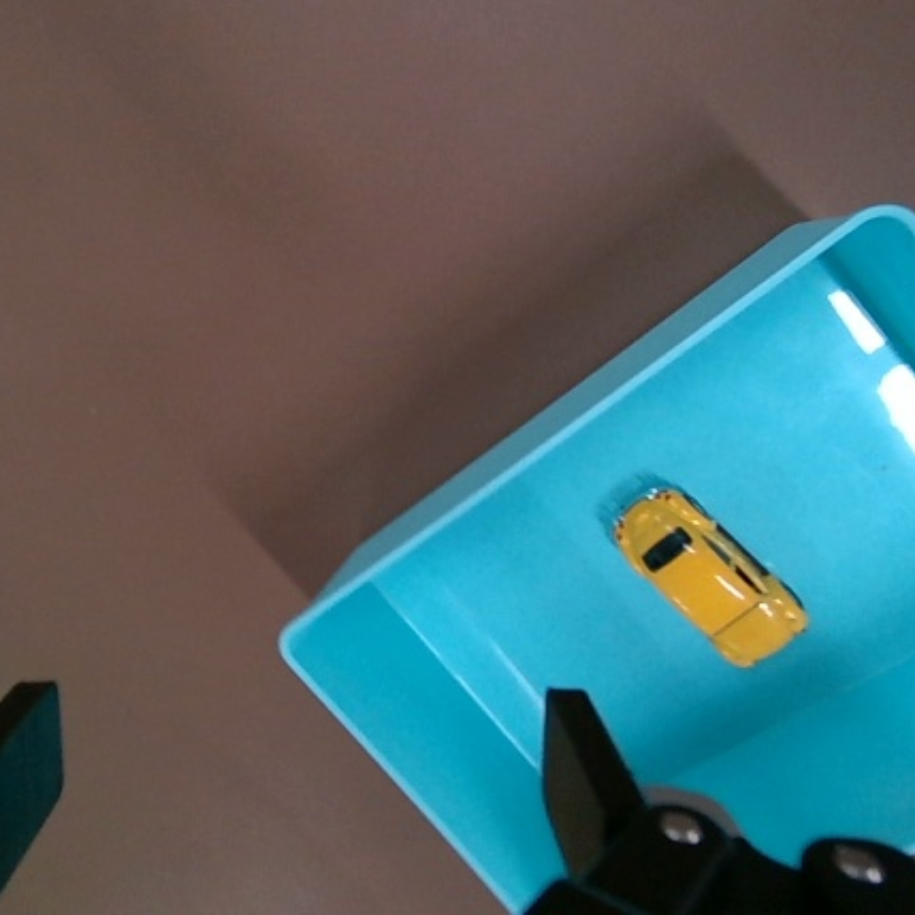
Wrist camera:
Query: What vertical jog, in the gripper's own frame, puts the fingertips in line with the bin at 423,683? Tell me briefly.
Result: It's 13.0 cm down.
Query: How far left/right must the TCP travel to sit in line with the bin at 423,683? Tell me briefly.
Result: It's 4.7 cm to the right.
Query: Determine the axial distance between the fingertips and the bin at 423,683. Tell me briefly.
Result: The bin at 423,683 is 28.6 cm ahead.
